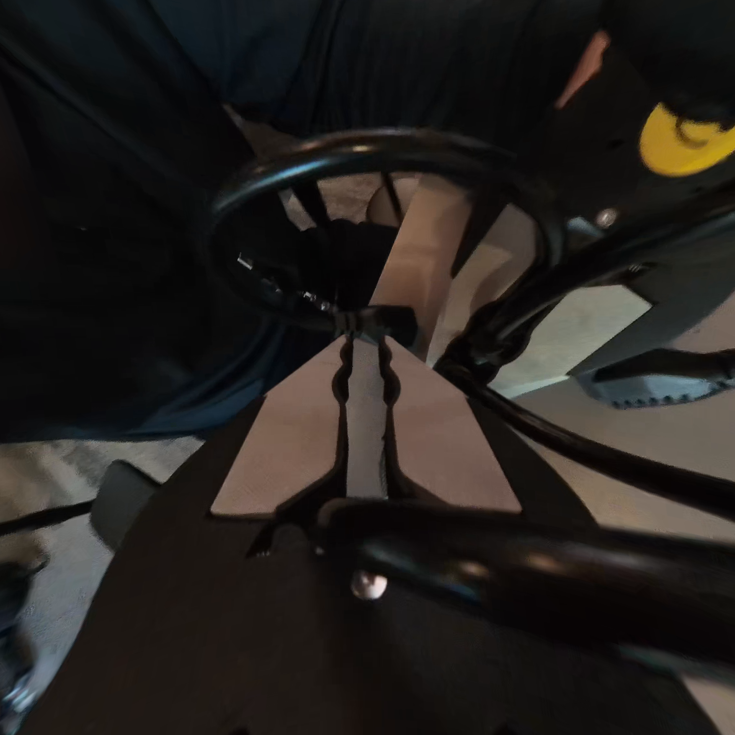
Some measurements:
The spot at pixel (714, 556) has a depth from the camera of 4cm.
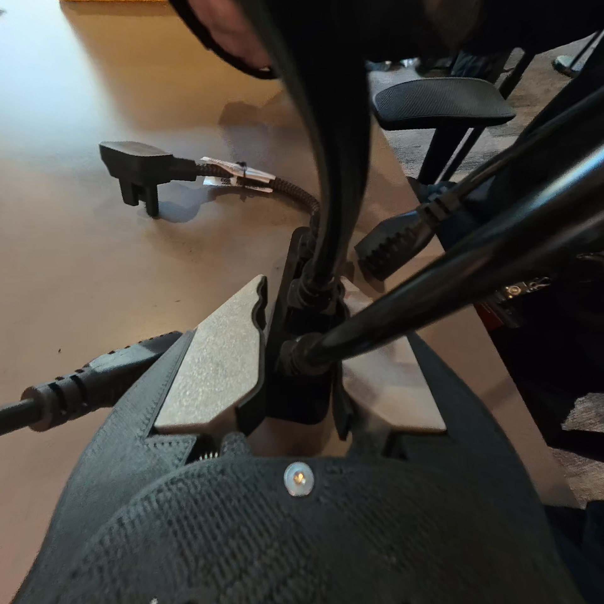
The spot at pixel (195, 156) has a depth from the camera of 22cm.
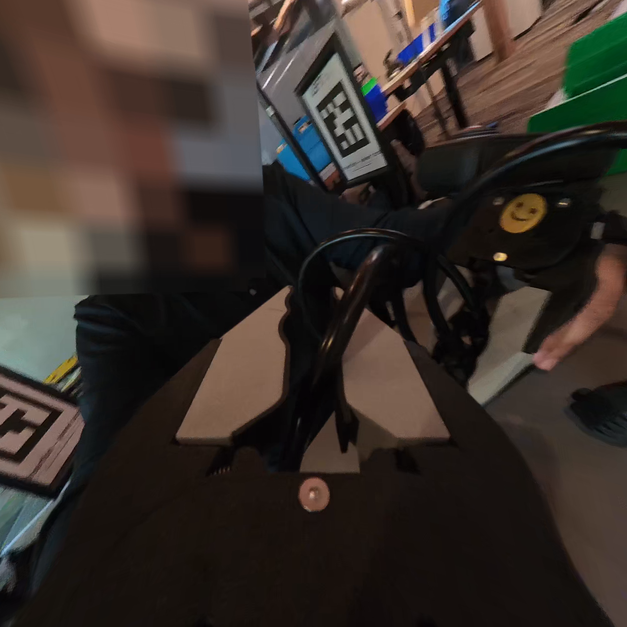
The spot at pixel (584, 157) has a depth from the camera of 14cm.
